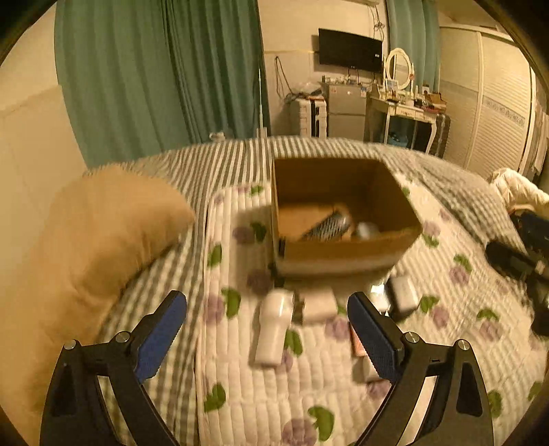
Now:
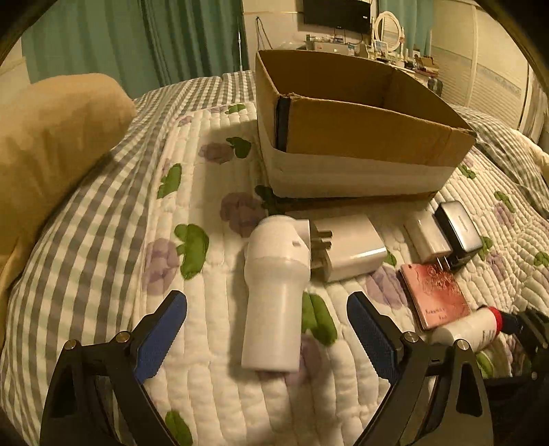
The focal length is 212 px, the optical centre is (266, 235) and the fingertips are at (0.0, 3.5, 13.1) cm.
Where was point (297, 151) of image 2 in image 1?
[289, 261]
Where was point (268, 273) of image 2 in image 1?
[270, 320]
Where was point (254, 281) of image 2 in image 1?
[263, 322]
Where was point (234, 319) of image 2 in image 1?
[252, 339]
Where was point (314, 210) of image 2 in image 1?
[302, 281]
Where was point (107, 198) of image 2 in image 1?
[179, 269]
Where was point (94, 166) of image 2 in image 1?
[167, 246]
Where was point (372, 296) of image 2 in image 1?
[326, 333]
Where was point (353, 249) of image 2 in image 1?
[318, 309]
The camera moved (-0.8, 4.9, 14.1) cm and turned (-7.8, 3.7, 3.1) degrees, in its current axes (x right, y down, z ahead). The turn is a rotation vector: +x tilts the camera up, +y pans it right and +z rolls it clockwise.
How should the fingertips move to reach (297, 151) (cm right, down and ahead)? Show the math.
In image 1: (289, 261)
Lens distortion: too large to triangulate
Estimated depth ≈ 13.1 cm
Right of the camera ≈ 2.0 cm
Down from the camera ≈ -5.5 cm
Offset = (right, down, depth) − fingertips = (2.0, -5.5, 13.1) − (0.0, 3.5, 13.1) = (2.0, -9.0, 0.0) cm
Between the fingers? no
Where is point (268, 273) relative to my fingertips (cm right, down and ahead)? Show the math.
In image 1: (270, 320)
Lens distortion: too large to triangulate
Estimated depth ≈ 11.9 cm
Right of the camera = (x − centre x) × depth ÷ focal length = (268 − 266) × 11.9 ÷ 212 = 0.1 cm
Down from the camera = (y − centre y) × depth ÷ focal length = (273 − 235) × 11.9 ÷ 212 = 2.1 cm
Offset = (right, down, depth) − fingertips = (0.1, 2.1, 11.9) − (0.0, 3.5, 13.1) = (0.1, -1.4, -1.2) cm
Between the fingers? maybe
